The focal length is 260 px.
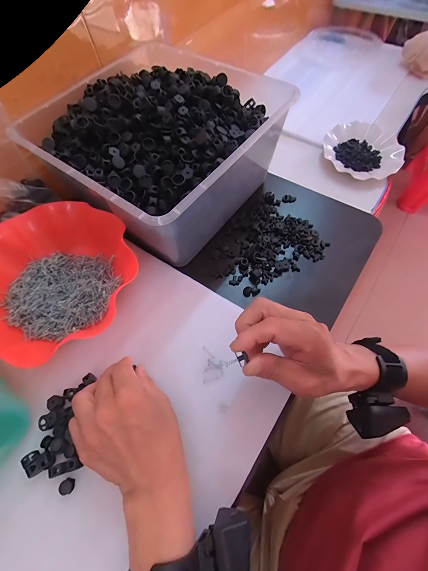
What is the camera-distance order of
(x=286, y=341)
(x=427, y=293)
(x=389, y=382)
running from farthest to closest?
(x=427, y=293), (x=389, y=382), (x=286, y=341)

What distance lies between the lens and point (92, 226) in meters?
0.379

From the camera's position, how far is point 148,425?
233mm

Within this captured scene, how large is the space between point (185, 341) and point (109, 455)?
14.6 cm

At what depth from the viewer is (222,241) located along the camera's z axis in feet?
1.391

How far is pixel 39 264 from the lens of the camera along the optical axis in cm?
38.7

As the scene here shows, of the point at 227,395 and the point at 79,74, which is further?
the point at 79,74

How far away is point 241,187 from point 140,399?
327mm

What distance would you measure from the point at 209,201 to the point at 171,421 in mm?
260

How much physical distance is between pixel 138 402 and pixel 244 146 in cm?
30.1

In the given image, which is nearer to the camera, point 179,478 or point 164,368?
point 179,478

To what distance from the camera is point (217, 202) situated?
14.21 inches

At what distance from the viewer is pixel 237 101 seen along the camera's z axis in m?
0.380

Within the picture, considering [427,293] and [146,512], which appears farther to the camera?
[427,293]

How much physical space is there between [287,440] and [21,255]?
20.28 inches

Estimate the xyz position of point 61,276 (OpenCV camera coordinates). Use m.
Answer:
(-0.223, -0.013, 0.382)

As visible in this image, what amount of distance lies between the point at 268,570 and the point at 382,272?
156.9cm

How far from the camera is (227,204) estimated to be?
15.60 inches

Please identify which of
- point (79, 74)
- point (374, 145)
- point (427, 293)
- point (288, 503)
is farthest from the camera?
point (427, 293)

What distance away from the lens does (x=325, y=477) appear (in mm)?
356

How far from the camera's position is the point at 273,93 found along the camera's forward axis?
37.2 centimetres

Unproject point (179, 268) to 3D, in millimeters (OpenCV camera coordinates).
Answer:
(-52, -25, 394)

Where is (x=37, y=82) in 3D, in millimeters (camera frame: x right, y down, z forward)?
(-246, -282, 368)
